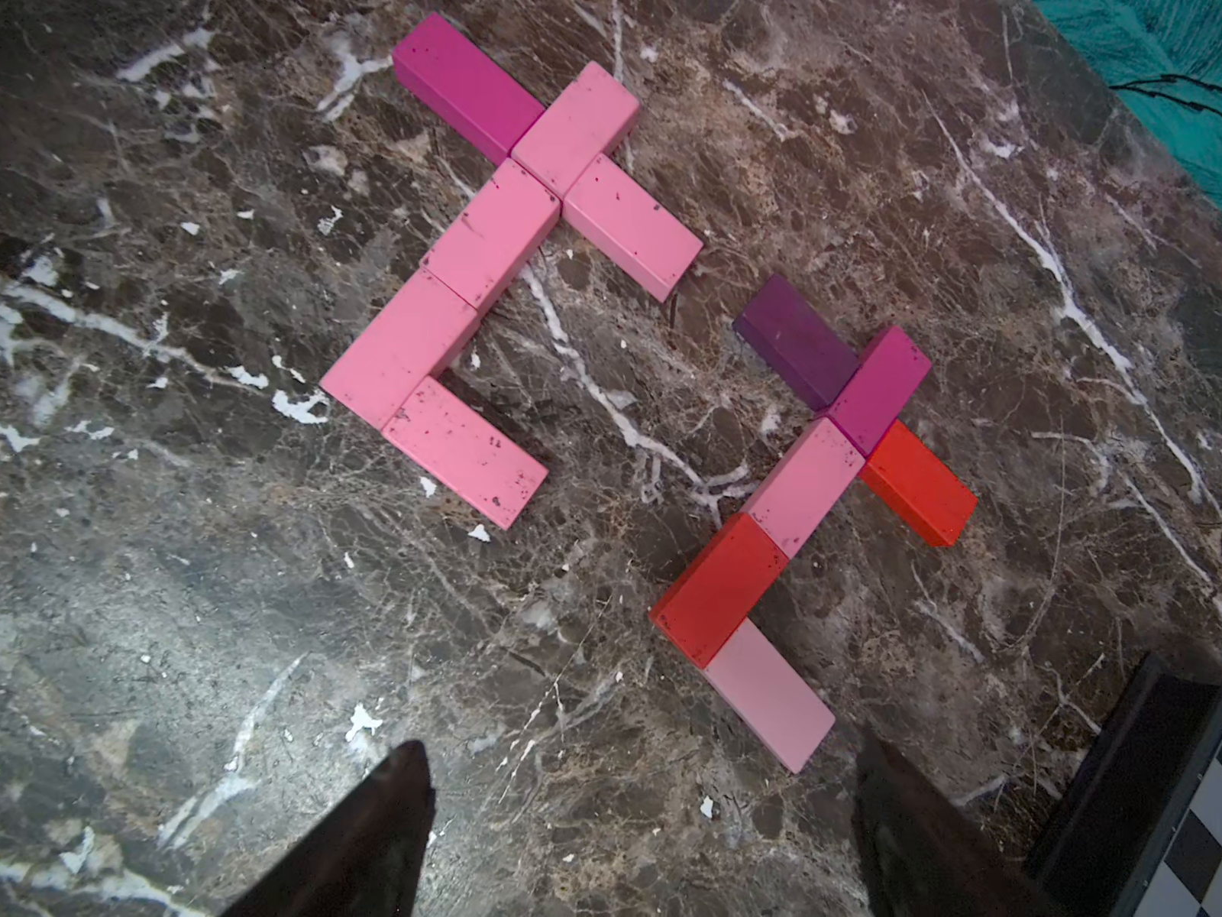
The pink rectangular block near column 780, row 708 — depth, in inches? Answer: Estimated at 8.9 in.
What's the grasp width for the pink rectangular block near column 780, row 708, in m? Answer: That'd be about 0.030 m.
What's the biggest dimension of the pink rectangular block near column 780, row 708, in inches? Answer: My estimate is 2.3 in.
